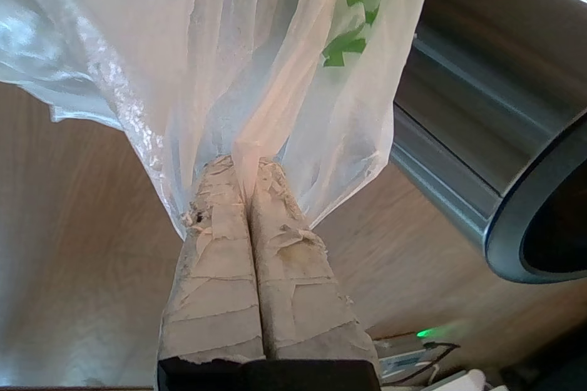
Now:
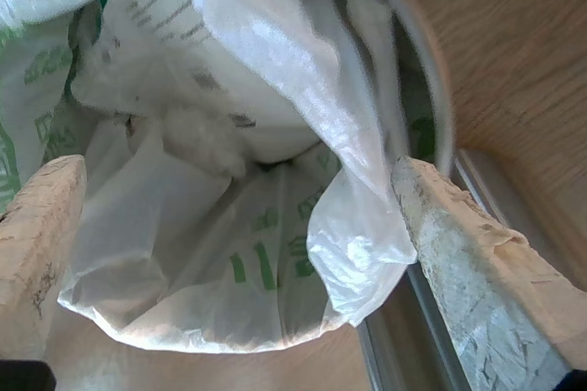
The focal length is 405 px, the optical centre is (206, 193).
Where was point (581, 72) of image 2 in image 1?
out of view
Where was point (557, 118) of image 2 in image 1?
out of view
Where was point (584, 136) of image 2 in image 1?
out of view
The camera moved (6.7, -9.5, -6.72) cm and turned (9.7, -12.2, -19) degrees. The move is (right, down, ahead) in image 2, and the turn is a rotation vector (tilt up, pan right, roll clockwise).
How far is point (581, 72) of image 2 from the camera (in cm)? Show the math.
Same point in image 1: out of view, so can't triangulate
Estimated depth ≈ 39.0 cm
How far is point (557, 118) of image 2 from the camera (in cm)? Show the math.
Same point in image 1: out of view, so can't triangulate
Estimated depth ≈ 41.8 cm
